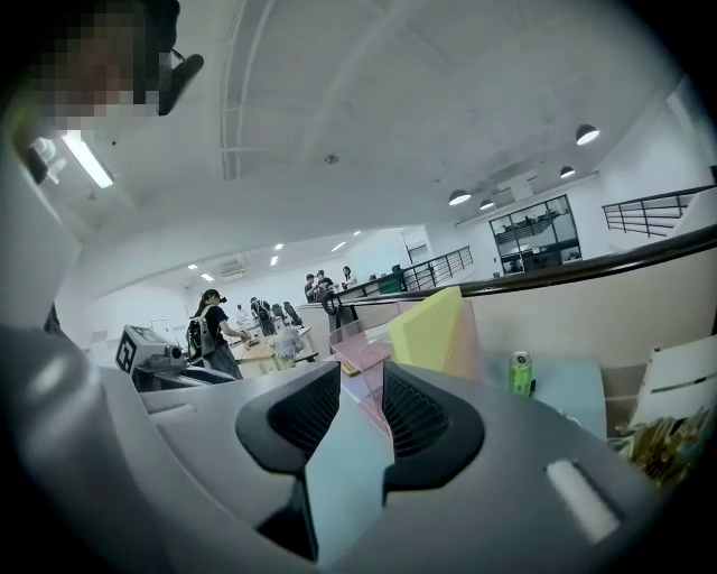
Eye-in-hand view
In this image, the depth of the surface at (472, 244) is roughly 5.7 m.
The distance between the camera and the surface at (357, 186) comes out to 3.4 m.
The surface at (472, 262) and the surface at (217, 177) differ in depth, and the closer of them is the surface at (217, 177).
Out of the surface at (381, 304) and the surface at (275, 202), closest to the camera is the surface at (381, 304).
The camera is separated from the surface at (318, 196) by 3.0 m.
